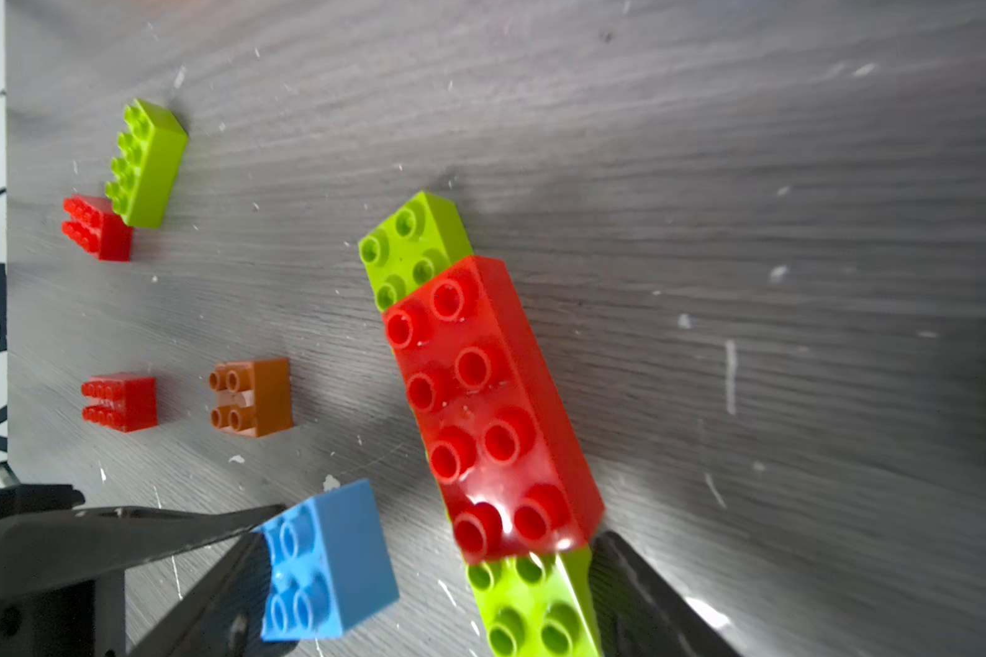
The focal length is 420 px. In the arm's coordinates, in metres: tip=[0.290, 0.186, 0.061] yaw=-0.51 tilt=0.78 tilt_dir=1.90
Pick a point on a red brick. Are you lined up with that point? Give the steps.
Red brick: at (482, 409)
Going straight down, the gripper lands at: (467, 531)
Offset right in the image ≈ 0.001 m
Offset up in the image ≈ 0.028 m
Image right, in the arm's axes = (cos(yaw), sin(yaw)) = (cos(-0.51), sin(-0.51)) = (0.873, -0.488)
Image up, in the arm's axes = (-sin(yaw), cos(yaw)) = (0.488, 0.873)
Move = offset right * image right + offset up * image up = 0.001 * (0.873, -0.488) + 0.028 * (0.488, 0.873) = (0.015, 0.024) m
Target = tip + move = (0.290, 0.186) + (0.015, 0.024) = (0.305, 0.210) m
Distance to move = sqrt(0.015^2 + 0.024^2) = 0.028 m
Lined up (within 0.02 m)? 0.028 >= 0.02, so no
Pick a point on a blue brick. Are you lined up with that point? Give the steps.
Blue brick: at (328, 562)
Going straight down, the gripper lands at: (467, 531)
Offset right in the image ≈ -0.030 m
Offset up in the image ≈ -0.009 m
Image right, in the arm's axes = (cos(yaw), sin(yaw)) = (cos(-0.51), sin(-0.51)) = (0.873, -0.488)
Image up, in the arm's axes = (-sin(yaw), cos(yaw)) = (0.488, 0.873)
Move = offset right * image right + offset up * image up = -0.030 * (0.873, -0.488) + (-0.009) * (0.488, 0.873) = (-0.031, 0.007) m
Target = tip + move = (0.290, 0.186) + (-0.031, 0.007) = (0.259, 0.193) m
Distance to move = sqrt((-0.031)^2 + 0.007^2) = 0.032 m
Lined up (within 0.02 m)? 0.032 >= 0.02, so no
